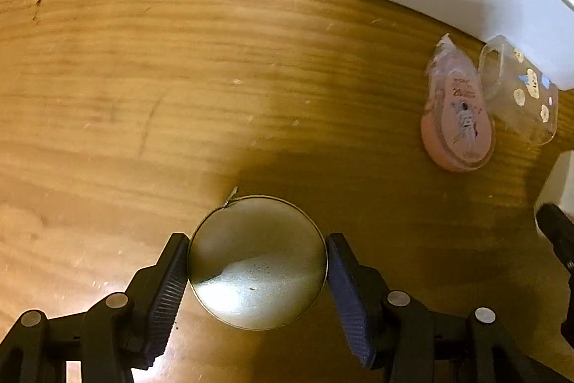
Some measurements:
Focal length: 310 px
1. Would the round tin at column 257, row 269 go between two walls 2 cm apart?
no
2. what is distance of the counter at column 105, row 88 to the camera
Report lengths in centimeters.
15.7 cm
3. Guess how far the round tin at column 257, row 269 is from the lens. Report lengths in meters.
0.101 m
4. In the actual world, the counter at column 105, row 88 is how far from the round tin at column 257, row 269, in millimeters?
130 mm
